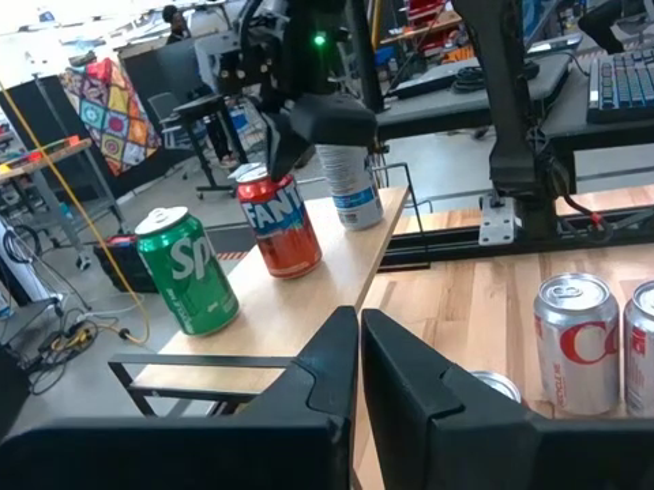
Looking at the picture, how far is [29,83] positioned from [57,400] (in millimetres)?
3907

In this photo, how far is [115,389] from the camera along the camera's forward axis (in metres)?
2.16

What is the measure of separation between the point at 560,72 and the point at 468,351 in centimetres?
78.0

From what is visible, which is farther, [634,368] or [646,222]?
[646,222]

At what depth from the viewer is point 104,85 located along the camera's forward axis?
5401 mm

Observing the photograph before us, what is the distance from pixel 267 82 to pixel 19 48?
5.81 metres

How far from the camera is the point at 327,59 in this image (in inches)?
14.09

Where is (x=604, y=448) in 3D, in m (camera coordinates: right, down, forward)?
(0.022, 0.016, 0.035)

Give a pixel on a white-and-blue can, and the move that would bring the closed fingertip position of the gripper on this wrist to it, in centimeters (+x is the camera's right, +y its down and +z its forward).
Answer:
(353, 184), offset (2.3, -9.2, 42.1)

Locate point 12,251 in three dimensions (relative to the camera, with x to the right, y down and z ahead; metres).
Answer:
(-2.153, 0.042, 2.953)

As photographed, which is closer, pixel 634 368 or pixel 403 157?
pixel 634 368

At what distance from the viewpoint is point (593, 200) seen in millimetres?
727

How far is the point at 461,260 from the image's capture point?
2.283ft

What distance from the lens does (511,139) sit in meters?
0.58

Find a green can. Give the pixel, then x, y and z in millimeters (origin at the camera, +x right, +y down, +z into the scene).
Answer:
(185, 270), at (-131, 24, 407)

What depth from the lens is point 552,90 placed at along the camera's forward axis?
0.91 m

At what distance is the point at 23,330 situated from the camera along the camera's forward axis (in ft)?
9.44

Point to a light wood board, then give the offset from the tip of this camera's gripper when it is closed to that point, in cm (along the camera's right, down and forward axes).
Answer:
(286,306), offset (-4.9, 4.3, 34.1)

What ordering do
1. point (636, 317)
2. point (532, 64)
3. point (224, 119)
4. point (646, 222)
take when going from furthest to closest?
point (224, 119)
point (532, 64)
point (646, 222)
point (636, 317)

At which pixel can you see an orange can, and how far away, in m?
(281, 222), 0.475 m

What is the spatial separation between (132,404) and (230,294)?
188.1 centimetres
